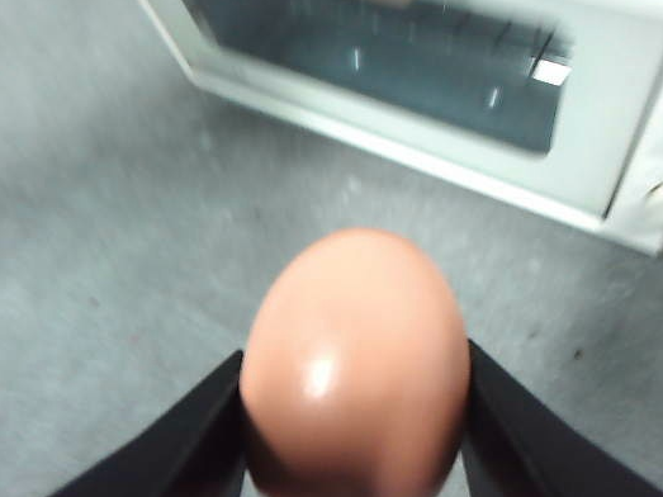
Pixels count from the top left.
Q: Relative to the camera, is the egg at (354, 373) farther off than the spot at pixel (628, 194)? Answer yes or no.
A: No.
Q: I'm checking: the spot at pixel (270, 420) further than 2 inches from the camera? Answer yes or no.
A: Yes.
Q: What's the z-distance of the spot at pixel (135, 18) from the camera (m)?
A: The depth is 0.503 metres.
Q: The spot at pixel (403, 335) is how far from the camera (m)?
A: I'd estimate 0.089 metres.
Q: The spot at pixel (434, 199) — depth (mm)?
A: Its depth is about 364 millimetres.
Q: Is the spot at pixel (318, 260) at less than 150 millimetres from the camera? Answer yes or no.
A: Yes.
